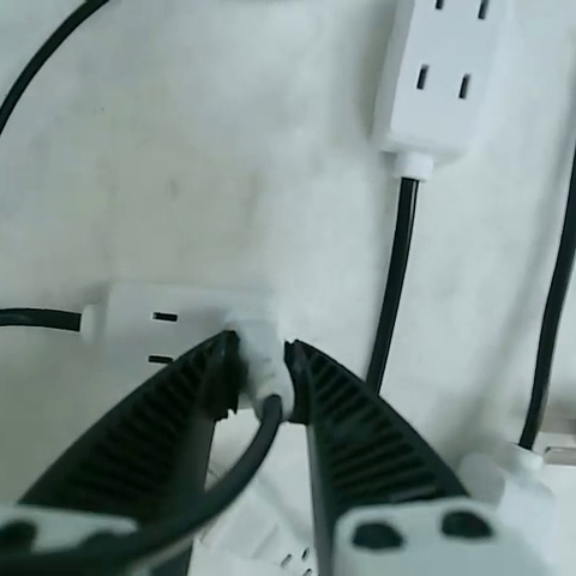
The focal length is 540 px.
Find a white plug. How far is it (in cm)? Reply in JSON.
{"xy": [444, 41], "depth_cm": 14.7}
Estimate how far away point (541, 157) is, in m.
0.17
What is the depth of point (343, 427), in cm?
10.0
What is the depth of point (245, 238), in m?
0.17
